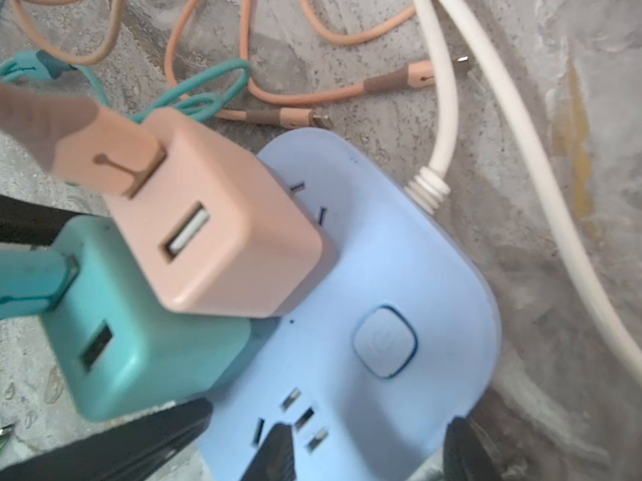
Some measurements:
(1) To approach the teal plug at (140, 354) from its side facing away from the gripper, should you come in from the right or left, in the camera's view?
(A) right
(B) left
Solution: (B) left
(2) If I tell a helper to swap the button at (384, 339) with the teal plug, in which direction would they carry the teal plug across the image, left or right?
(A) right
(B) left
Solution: (A) right
